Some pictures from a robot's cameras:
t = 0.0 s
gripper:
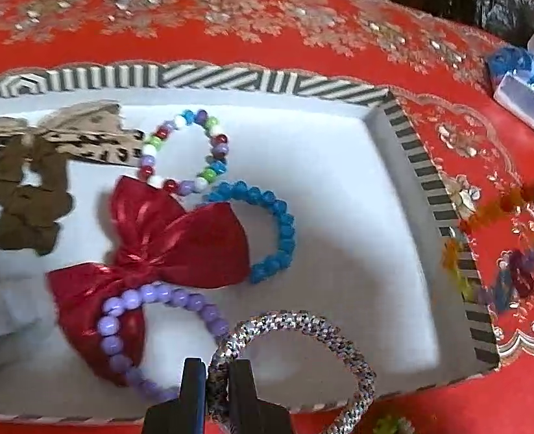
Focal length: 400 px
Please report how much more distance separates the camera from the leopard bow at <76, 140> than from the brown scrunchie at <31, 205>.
0.032 m.
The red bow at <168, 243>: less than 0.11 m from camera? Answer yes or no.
no
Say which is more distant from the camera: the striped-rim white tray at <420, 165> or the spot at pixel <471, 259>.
I'd go with the striped-rim white tray at <420, 165>.
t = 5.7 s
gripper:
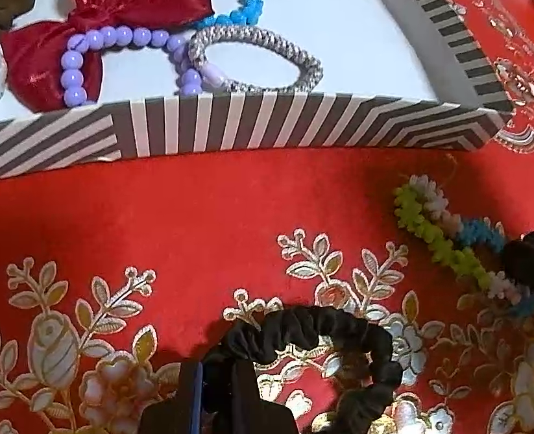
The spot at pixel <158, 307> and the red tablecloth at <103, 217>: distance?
About 0.041 m.
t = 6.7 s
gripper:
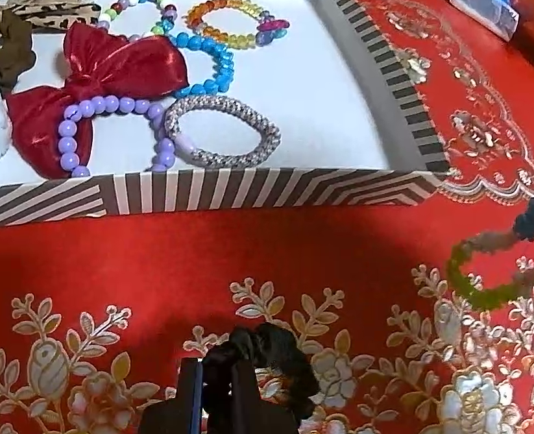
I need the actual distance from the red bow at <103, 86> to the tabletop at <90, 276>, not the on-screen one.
Roughly 0.106 m in a straight line.
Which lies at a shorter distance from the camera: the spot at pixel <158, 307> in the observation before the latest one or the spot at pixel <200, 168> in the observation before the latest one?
Looks like the spot at pixel <158, 307> in the observation before the latest one.
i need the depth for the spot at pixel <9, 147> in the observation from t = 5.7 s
0.120 m.
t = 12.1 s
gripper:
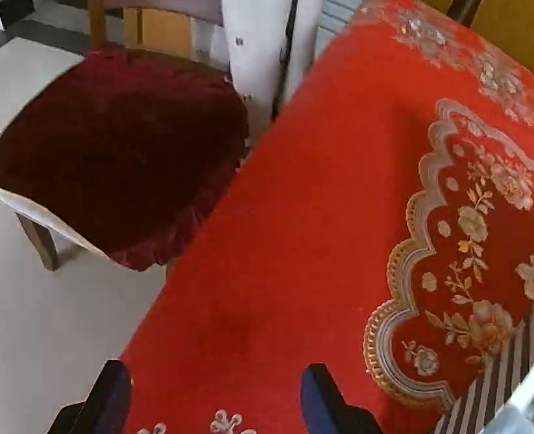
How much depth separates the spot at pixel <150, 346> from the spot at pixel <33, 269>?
0.715 m.
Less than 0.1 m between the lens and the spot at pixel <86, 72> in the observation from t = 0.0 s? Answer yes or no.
no
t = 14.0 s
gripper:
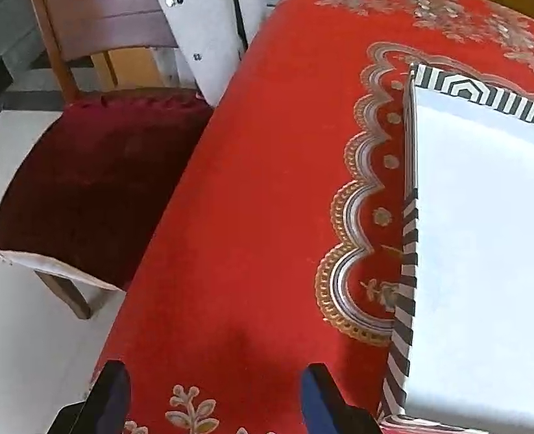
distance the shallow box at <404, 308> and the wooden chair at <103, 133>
Approximately 0.708 m.
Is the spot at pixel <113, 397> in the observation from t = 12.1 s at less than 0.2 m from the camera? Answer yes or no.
yes
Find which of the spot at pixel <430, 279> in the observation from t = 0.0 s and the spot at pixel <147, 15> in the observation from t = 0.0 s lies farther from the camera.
The spot at pixel <147, 15> in the observation from t = 0.0 s, it's more distant.
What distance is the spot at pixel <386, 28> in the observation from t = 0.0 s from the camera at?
About 0.484 m from the camera.
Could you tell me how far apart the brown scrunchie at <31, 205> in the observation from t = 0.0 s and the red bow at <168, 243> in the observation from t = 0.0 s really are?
About 0.081 m apart.
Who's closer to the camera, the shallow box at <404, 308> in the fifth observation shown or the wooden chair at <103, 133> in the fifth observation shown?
That would be the shallow box.
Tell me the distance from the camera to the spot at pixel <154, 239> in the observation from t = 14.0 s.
0.217 m.
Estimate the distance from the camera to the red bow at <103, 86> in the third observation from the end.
Close to 0.200 m.
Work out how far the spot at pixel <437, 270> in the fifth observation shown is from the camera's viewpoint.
I'd say 0.196 m.
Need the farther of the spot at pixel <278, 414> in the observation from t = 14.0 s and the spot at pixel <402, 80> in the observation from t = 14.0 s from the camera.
The spot at pixel <402, 80> in the observation from t = 14.0 s lies farther out.
